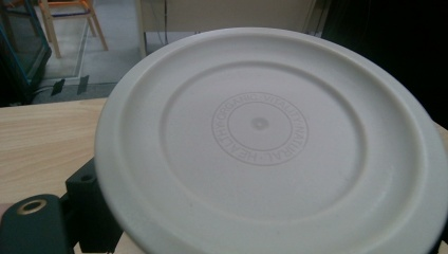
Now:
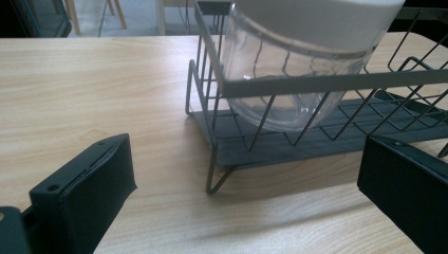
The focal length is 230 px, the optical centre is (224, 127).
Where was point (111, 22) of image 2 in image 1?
[92, 44]
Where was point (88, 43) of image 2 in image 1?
[57, 110]
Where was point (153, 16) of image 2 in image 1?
[135, 36]
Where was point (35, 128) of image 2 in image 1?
out of view
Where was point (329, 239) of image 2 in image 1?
out of view
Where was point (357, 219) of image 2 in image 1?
out of view
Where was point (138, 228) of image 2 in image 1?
out of view
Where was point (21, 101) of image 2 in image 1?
out of view
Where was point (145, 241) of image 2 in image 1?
out of view
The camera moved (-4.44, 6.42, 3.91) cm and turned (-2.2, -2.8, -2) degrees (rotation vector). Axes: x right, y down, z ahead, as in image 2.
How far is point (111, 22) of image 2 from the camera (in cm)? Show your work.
Same point in image 1: (92, 44)
Lens distortion: small
Without the rotation = (92, 44) rotated by (2.2, 2.8, 2) degrees = (108, 32)
Disparity in y = 32 - 22 = 10 px
Pixels from centre = 32 - 127 = -95 px
Depth = (focal length * move down - pixels from centre * move ahead) / disparity = (230 * 6.42 - (-95) * 3.91) / 10 = (1476.6 - (-371.45)) / 10 = 1848.05 / 10 = 184.8 cm
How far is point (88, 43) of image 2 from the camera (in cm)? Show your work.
Same point in image 1: (57, 110)
Lens distortion: small
Without the rotation = (57, 110) rotated by (2.2, 2.8, 2) degrees = (74, 96)
Disparity in y = 96 - 43 = 53 px
Pixels from centre = 96 - 127 = -31 px
Depth = (focal length * move down - pixels from centre * move ahead) / disparity = (230 * 6.42 - (-31) * 3.91) / 53 = (1476.6 - (-121.21)) / 53 = 1597.81 / 53 = 30.1 cm
